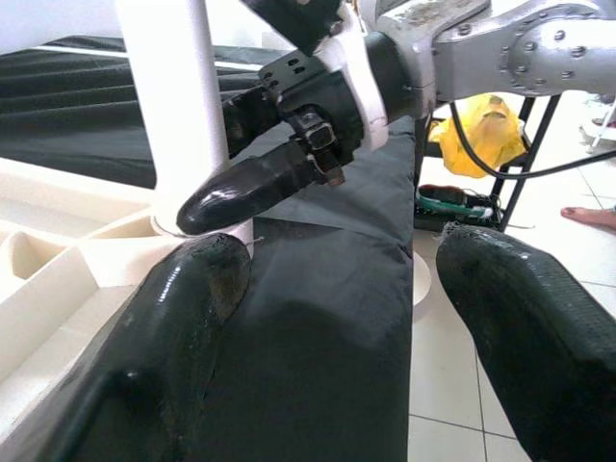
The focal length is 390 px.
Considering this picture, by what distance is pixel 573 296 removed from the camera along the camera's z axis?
0.062m

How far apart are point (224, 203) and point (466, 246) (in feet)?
0.374

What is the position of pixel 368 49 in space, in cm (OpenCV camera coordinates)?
(2.5, -8.2, 18.0)

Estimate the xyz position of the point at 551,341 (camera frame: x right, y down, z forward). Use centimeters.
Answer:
(3.7, 1.8, 6.2)

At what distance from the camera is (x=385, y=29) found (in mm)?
191

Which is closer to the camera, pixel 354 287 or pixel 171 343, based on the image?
pixel 171 343

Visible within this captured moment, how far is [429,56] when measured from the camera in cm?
18.5

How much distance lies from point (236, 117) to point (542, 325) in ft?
0.613

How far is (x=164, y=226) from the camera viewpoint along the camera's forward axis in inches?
7.39

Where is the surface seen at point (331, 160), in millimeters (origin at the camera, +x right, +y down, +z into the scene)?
(8, -33, 191)

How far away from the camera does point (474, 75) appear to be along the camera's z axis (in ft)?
0.635

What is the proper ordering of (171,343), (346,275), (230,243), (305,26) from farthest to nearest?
(346,275) > (305,26) > (230,243) > (171,343)

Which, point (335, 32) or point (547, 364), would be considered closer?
point (547, 364)

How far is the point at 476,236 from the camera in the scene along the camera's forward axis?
0.284ft

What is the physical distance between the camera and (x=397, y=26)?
187 millimetres

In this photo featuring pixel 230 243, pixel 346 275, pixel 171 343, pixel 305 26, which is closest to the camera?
pixel 171 343

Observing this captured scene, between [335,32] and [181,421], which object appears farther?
[335,32]

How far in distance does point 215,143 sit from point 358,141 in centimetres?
6.8

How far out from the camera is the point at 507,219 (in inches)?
40.17

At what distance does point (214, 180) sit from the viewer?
0.574ft

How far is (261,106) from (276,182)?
0.056 metres

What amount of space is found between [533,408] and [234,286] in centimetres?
6.4

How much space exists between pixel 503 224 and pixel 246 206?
1005 mm
